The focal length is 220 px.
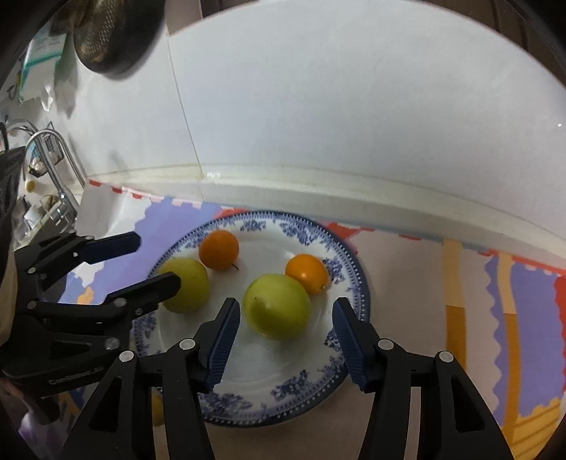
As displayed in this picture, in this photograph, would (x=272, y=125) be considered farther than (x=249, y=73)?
Yes

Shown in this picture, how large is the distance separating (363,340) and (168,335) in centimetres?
16.6

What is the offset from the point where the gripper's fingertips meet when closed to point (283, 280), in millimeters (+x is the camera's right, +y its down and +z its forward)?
(-3, -11, 16)

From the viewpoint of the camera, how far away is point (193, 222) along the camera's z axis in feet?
0.87

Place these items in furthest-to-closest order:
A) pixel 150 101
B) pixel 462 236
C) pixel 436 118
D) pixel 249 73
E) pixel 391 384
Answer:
1. pixel 150 101
2. pixel 462 236
3. pixel 249 73
4. pixel 436 118
5. pixel 391 384

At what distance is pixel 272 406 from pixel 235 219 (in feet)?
0.65

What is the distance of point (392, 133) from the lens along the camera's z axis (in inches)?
6.29

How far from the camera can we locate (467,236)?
179mm

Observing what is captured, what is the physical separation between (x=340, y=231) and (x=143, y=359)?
205mm

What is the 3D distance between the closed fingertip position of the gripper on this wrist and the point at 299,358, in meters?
0.05

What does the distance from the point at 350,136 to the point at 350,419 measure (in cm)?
23.3

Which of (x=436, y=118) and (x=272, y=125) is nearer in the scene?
(x=436, y=118)

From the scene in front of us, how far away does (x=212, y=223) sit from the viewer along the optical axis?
24.9 cm

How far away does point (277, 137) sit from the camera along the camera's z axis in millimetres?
204

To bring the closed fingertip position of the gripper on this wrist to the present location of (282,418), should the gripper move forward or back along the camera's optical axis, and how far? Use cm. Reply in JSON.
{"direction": "back", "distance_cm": 2.2}

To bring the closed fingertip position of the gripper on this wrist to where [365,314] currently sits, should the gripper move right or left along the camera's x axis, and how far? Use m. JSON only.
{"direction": "right", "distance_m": 0.060}

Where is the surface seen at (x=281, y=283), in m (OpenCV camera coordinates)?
(-0.003, 0.026, 0.143)

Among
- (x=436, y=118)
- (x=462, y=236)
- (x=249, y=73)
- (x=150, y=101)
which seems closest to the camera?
(x=436, y=118)

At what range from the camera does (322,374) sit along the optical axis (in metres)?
0.13

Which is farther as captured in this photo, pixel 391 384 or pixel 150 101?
pixel 150 101

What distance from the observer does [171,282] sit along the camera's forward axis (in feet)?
0.45

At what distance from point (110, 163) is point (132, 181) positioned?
4.09 inches

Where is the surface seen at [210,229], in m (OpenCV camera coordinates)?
(-0.088, -0.016, 0.243)

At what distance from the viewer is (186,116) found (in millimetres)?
211

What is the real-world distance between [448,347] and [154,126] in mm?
425

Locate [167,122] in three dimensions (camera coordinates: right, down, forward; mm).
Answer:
(-157, -160, 224)

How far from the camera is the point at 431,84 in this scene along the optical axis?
0.364ft
